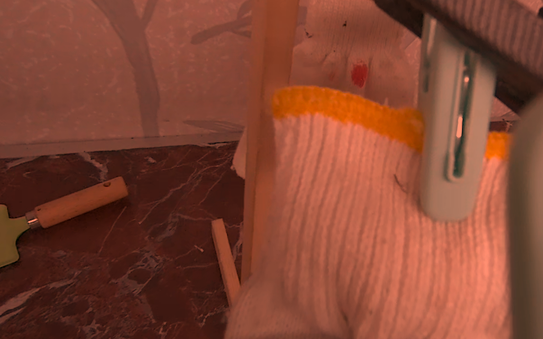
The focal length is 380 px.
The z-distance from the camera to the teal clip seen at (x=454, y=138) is 7.4 cm.
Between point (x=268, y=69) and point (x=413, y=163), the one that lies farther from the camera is point (x=268, y=69).
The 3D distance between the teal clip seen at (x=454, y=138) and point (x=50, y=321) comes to 42.4 cm.
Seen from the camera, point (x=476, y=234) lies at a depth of 8.0 cm.
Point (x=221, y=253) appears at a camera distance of 43.4 cm.
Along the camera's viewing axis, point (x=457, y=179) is 7.6 cm out.
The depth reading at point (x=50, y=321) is 40.9 cm.
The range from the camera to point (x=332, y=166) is 8.7 cm.
